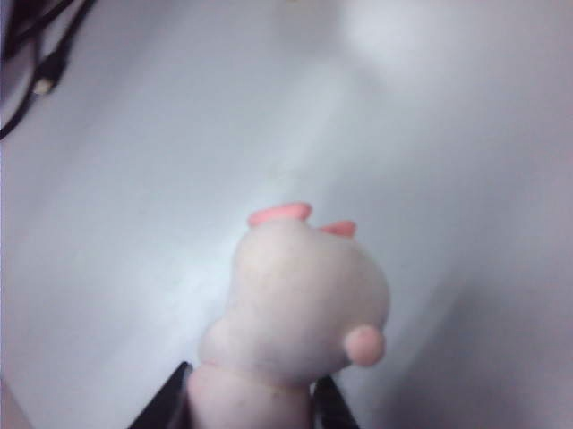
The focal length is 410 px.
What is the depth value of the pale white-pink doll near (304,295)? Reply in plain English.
From the viewpoint of this photo, the pale white-pink doll near (304,295) is 77 millimetres away.
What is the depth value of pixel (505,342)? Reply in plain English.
From the viewpoint of this photo, pixel (505,342) is 113 millimetres away.
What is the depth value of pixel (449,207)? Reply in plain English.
From the viewpoint of this photo, pixel (449,207) is 130 millimetres away.
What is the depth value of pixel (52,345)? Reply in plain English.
From the viewpoint of this photo, pixel (52,345) is 192 millimetres away.
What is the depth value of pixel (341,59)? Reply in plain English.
From the viewpoint of this photo, pixel (341,59) is 165 millimetres away.
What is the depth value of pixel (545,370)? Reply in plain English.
From the viewpoint of this photo, pixel (545,370) is 107 millimetres away.
